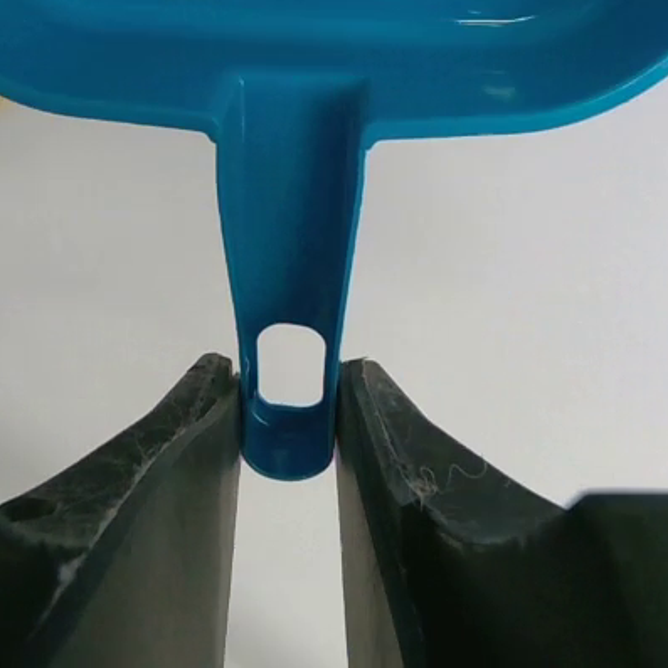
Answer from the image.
Does the handle @ (293, 121) surpass 0.0088 metres in width? True or false?
True.

Please compute the straight-line distance between the handle @ (293, 121) and the blue dustpan @ (298, 7). A rough figure will do. Answer in a sentence.
The distance is about 0.02 metres.

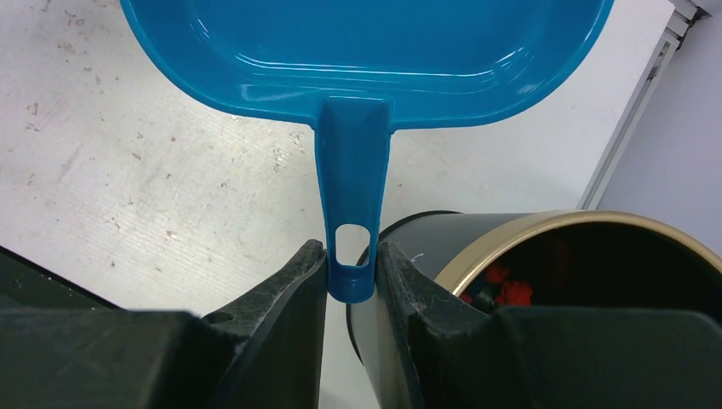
Please compute the straight-line distance between the handle @ (352, 129) and the blue dustpan @ (367, 68). A rough figure will do. Answer in a sentence.
The distance is about 0.02 metres.

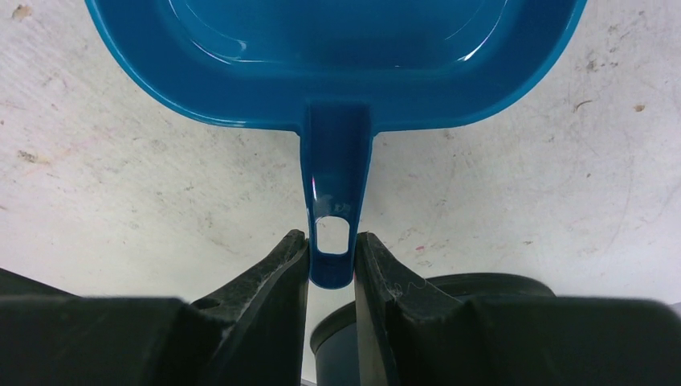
Please compute the straight-line distance between the blue dustpan @ (334, 70) and the handle @ (336, 137). A rough figure will do. Answer in a sentence.
The distance is about 0.02 metres.

